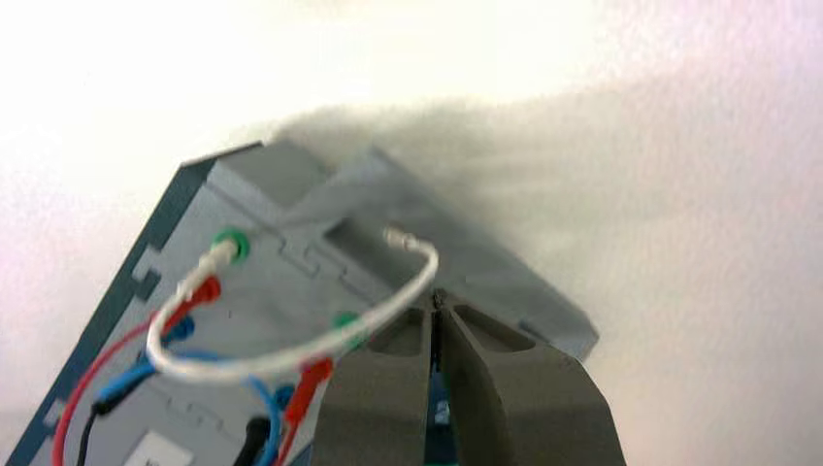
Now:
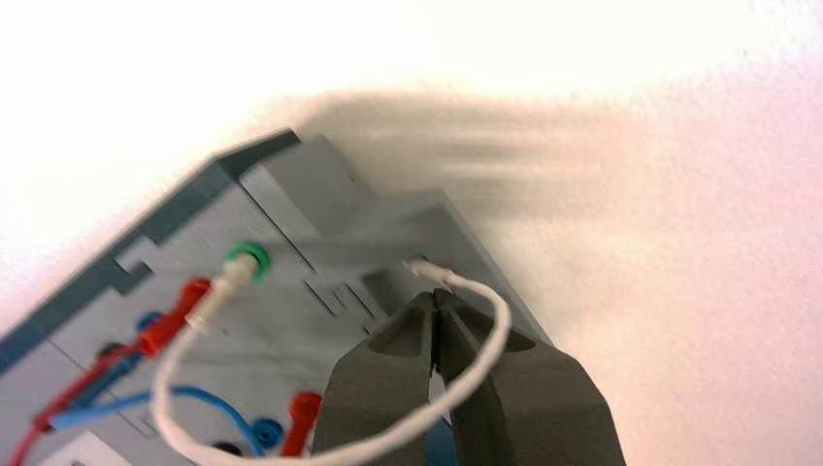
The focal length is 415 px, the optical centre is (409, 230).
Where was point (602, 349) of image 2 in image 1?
[468, 80]
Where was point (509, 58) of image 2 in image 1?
out of view
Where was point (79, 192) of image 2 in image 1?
out of view
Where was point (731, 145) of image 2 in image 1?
out of view
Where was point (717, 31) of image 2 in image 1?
out of view
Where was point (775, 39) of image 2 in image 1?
out of view
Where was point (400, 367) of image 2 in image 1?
on the gripper
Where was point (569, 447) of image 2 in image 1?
on the gripper
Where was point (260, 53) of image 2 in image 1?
out of view
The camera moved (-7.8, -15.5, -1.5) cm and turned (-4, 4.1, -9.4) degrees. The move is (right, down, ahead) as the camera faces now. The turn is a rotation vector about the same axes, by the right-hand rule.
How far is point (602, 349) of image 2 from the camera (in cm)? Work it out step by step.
Match in image 1: (468, 80)
Lens distortion: small
Corrected for the turn = (468, 80) rotated by (4, -4.1, 9.4) degrees = (466, 58)
Shift in y = 58 − 349 = -291 px
Pixels from centre = 58 − 230 = -172 px
Depth = (focal length × move down − pixels from centre × move ahead) ÷ shift = (415 × (-15.5) − (-172) × (-1.5)) ÷ (-291) = (-6432.5 − 258) ÷ (-291) = -6690.5 ÷ (-291) = 23.0 cm
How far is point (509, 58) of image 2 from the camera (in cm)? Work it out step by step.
Match in image 1: out of view, so can't triangulate
Depth by eye ≈ 17.7 cm
